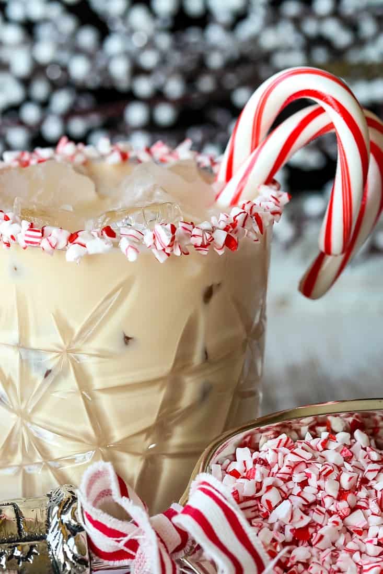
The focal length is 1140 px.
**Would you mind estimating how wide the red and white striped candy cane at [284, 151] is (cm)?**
Approx. 4 centimeters

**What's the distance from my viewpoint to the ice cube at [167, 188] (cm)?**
Approx. 31 centimeters

